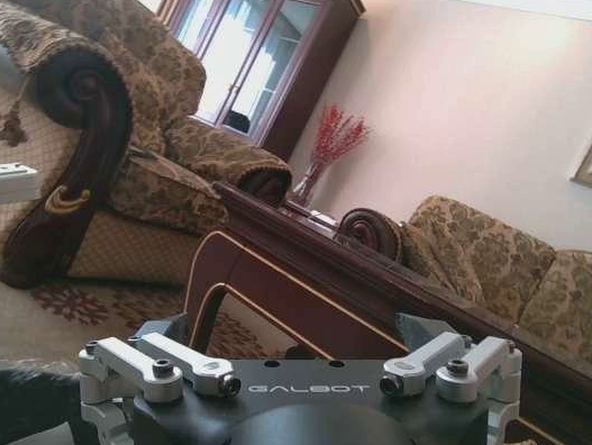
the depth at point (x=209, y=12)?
It's 353.7 cm away.

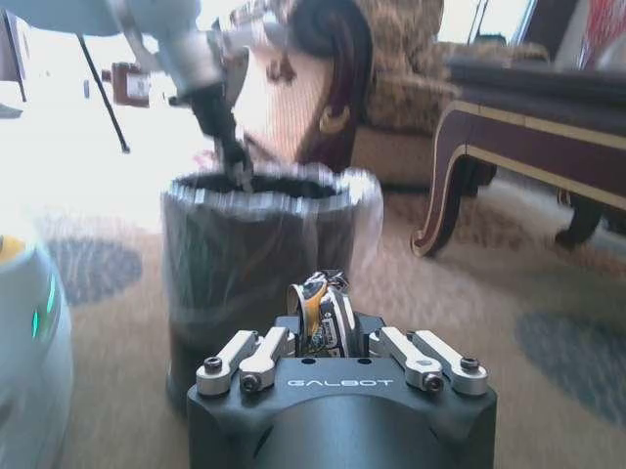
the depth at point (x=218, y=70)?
It's 46.6 cm away.

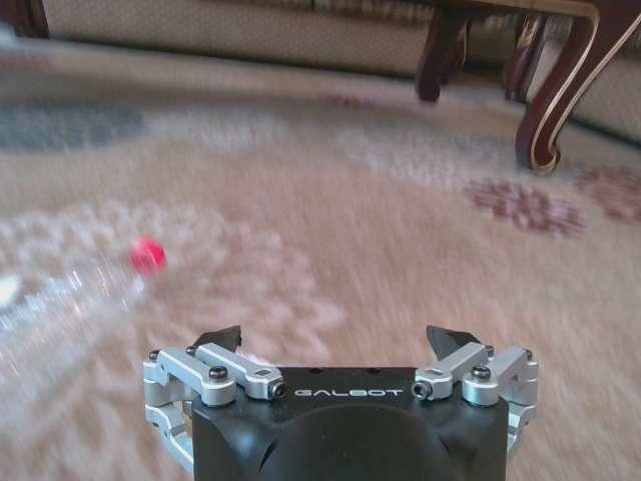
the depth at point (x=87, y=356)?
It's 30.9 cm away.

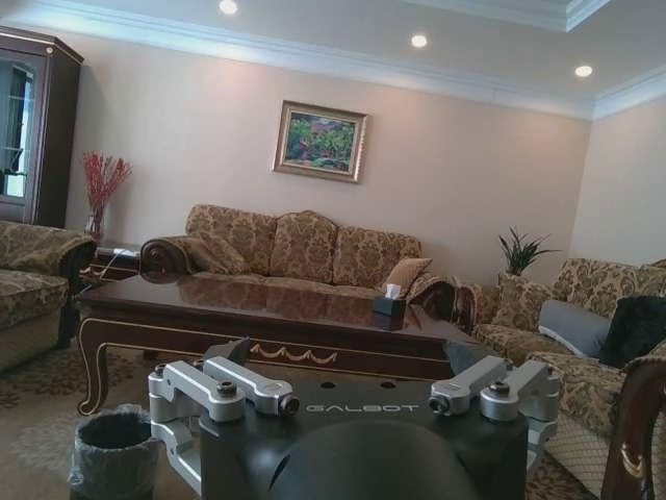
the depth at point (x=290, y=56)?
It's 365.8 cm away.

